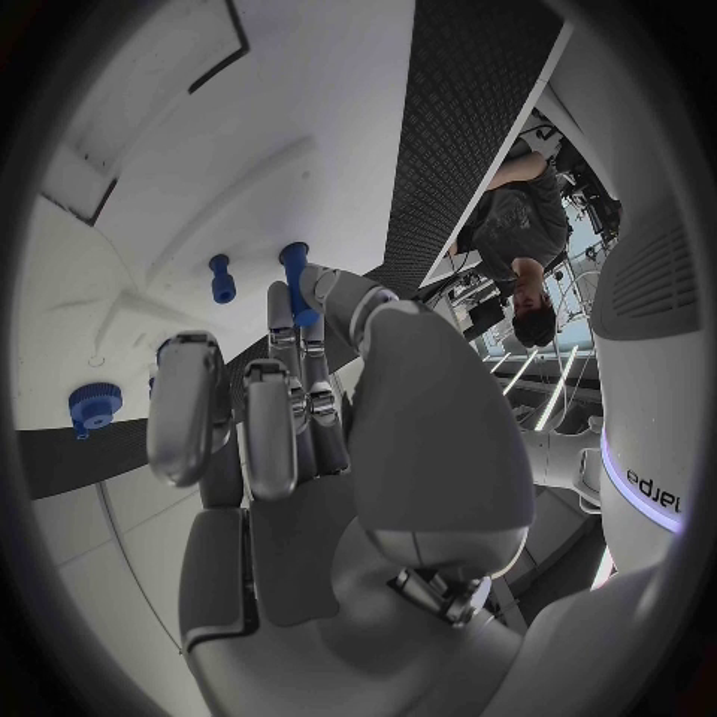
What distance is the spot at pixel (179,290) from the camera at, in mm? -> approximately 95 mm
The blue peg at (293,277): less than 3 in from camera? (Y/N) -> N
